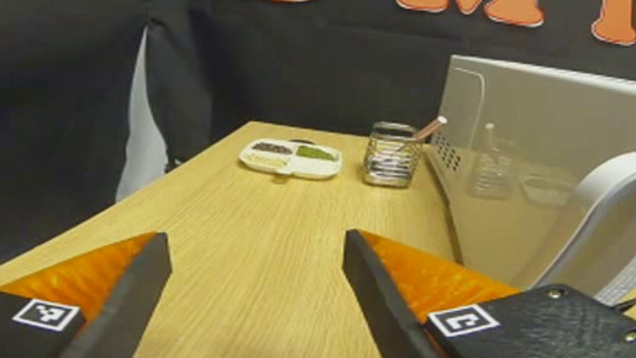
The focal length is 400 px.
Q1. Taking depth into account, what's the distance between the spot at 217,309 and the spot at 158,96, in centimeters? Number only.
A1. 90.3

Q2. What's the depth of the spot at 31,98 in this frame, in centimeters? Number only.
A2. 68.4

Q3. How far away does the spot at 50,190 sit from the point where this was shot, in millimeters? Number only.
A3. 828

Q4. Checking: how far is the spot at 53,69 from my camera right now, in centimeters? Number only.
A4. 72.1

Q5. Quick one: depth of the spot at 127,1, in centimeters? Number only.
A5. 89.2

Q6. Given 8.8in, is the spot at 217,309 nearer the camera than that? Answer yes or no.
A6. No.

